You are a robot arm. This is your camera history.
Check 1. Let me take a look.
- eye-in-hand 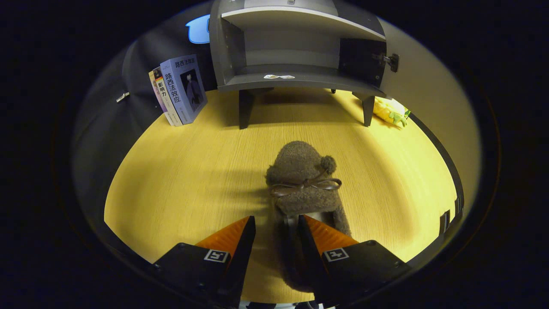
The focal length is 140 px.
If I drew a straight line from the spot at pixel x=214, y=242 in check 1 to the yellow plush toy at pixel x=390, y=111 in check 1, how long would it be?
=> 48.4cm
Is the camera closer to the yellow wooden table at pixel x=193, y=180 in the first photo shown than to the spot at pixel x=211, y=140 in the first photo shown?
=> yes
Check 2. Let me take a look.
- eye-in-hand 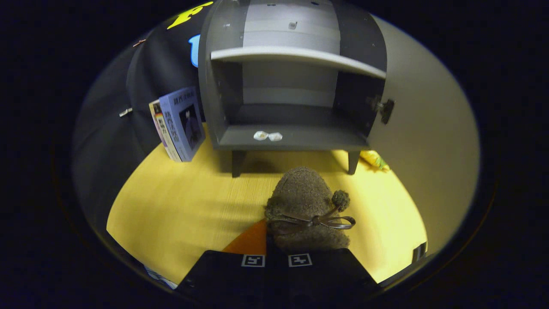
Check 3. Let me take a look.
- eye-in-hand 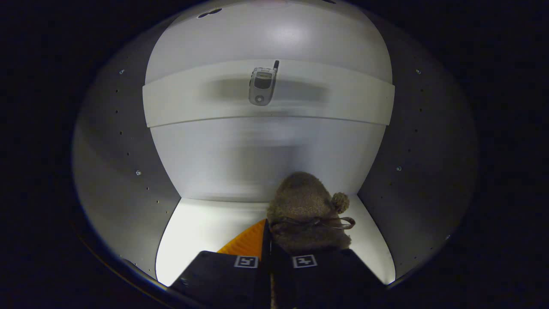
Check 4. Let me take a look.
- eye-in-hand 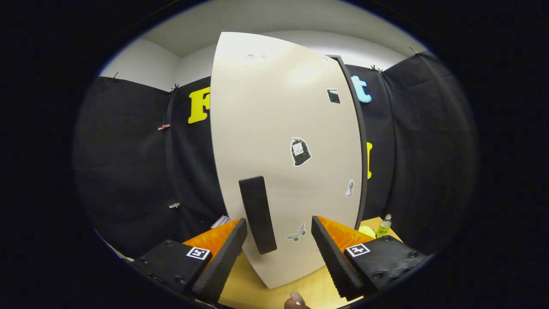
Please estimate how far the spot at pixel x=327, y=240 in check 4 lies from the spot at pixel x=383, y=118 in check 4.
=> 110.1cm
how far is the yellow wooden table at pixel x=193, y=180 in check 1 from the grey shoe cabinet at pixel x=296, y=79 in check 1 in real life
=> 28.4cm
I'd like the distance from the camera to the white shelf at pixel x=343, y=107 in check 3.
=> 13.8cm
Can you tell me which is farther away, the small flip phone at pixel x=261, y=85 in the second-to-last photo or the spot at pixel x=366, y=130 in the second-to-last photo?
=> the spot at pixel x=366, y=130 in the second-to-last photo
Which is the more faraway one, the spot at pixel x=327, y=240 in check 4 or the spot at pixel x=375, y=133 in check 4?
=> the spot at pixel x=375, y=133 in check 4
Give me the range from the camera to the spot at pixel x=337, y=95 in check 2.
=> 42.4cm
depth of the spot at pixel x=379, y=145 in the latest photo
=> 81.1cm
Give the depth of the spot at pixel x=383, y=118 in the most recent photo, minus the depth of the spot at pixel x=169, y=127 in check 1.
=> 43.1cm
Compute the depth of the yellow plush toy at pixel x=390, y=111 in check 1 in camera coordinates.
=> 28.1cm
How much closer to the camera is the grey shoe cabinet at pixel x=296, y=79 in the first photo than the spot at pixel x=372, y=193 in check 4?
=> 64.6cm
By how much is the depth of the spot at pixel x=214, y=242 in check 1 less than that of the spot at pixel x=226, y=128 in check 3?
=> 5.9cm
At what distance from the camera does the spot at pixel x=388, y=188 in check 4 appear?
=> 82.6cm
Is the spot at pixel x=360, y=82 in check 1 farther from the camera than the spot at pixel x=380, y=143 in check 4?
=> no
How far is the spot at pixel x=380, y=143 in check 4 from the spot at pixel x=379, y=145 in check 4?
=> 1.4cm
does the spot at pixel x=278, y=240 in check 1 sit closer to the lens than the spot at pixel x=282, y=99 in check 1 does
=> yes
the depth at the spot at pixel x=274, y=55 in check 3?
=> 10.3cm
